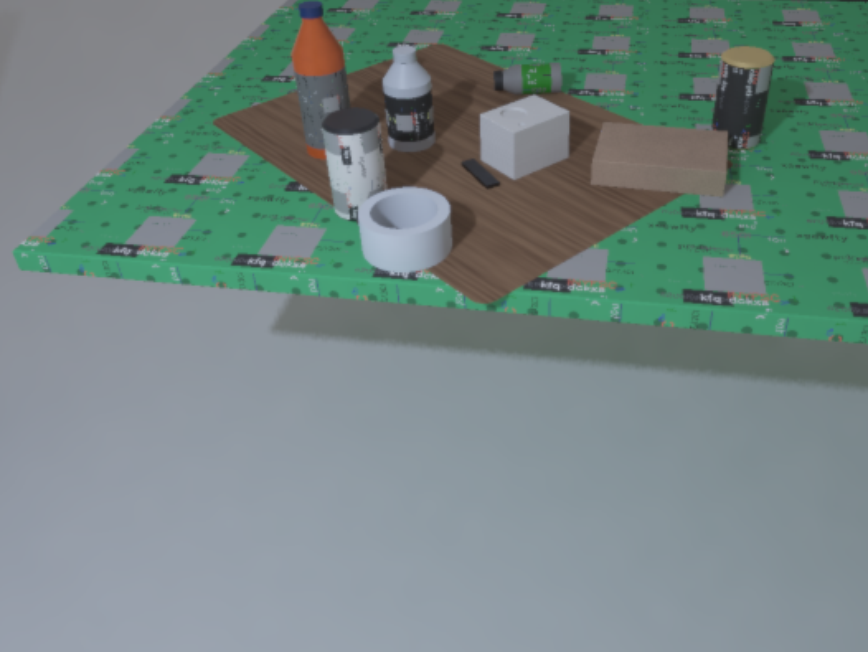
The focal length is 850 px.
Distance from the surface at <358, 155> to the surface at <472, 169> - 19.1cm
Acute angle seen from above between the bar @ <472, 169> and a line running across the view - 65 degrees
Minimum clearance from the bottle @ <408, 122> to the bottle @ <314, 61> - 4.6cm
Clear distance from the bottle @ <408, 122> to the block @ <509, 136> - 8.3cm
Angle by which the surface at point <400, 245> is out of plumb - 0 degrees
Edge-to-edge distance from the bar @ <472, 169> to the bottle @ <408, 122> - 7.0cm
